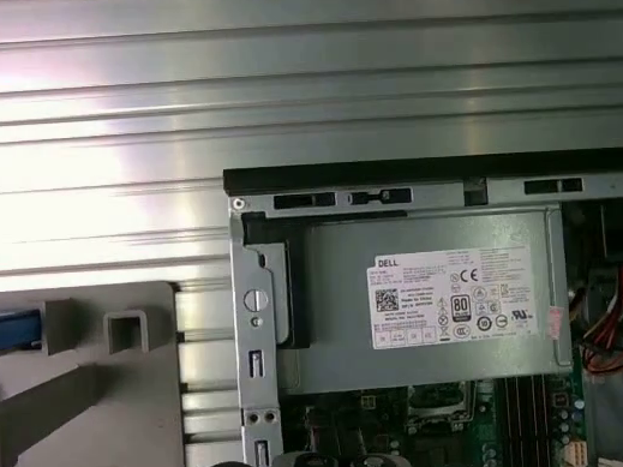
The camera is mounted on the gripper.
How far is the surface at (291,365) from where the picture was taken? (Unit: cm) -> 21.1 centimeters
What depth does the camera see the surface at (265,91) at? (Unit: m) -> 0.384 meters
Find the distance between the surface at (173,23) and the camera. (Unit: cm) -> 38.4 centimeters
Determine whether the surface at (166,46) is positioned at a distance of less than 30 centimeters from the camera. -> No
